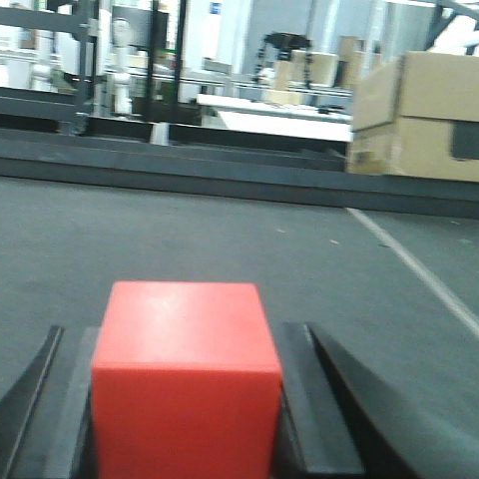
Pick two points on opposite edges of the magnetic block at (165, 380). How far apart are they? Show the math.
Real size ≈ 3.7 cm
Edge pixels: (92, 380), (280, 380)
Size in pixels = 280 − 92 = 188 px
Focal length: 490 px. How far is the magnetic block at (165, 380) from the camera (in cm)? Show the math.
Distance from the camera = focal length × real size ÷ size in pixels = 490 × 3.7 ÷ 188 = 9.6 cm
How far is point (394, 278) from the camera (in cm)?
75.1
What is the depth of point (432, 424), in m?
0.078
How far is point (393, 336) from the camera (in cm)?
60.0
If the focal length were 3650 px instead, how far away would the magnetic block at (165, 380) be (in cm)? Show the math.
Distance from the camera = focal length × real size ÷ size in pixels = 3650 × 3.7 ÷ 188 = 71.8 cm
